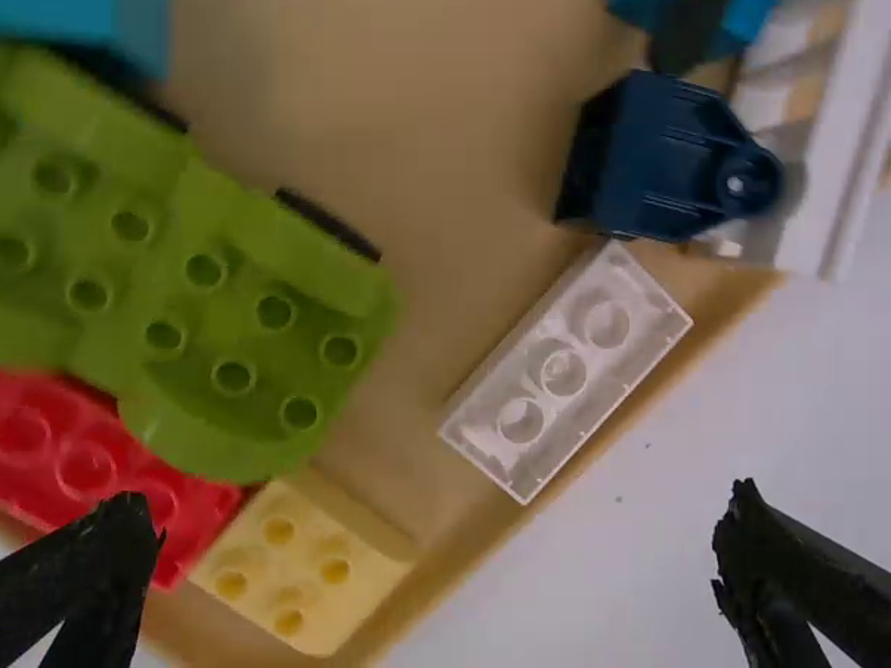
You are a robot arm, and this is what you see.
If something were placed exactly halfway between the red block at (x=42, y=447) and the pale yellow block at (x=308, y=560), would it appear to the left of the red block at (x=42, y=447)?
no
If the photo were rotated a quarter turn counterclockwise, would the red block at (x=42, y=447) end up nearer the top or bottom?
bottom
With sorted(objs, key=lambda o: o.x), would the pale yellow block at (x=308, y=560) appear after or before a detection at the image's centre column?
before
